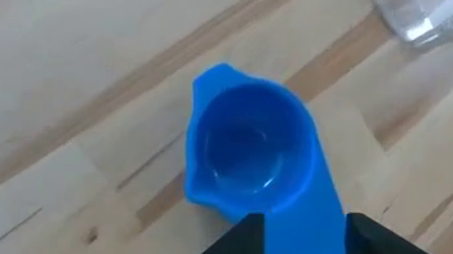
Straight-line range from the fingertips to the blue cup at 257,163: 6.0 cm.
